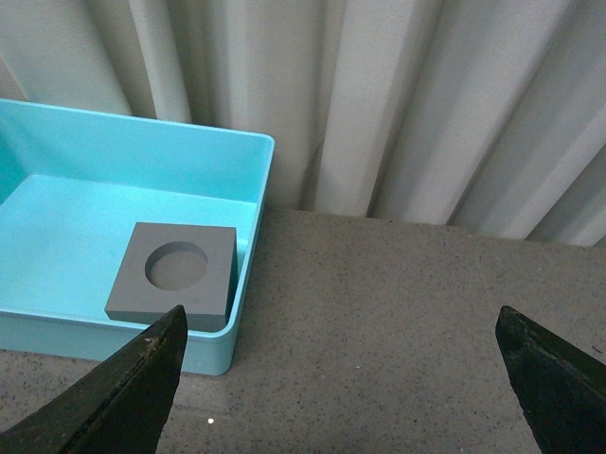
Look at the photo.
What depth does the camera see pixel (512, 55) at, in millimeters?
The depth is 329 mm.

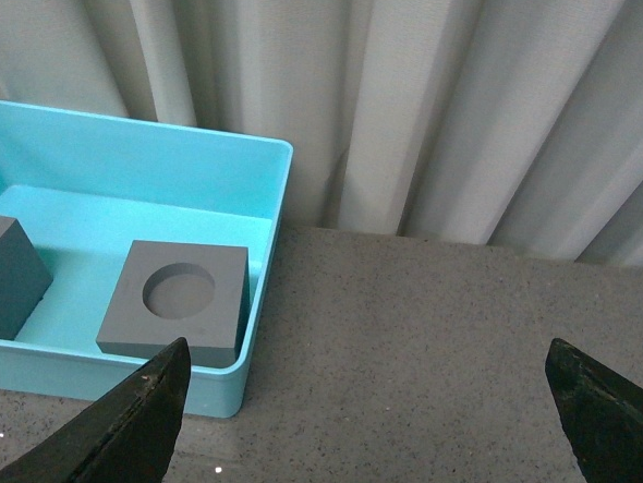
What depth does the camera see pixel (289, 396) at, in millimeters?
The depth is 348 mm.

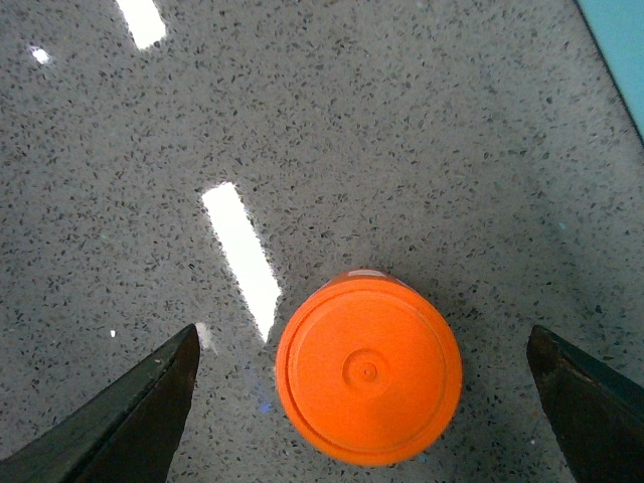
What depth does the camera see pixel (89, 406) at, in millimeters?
The depth is 69 mm.

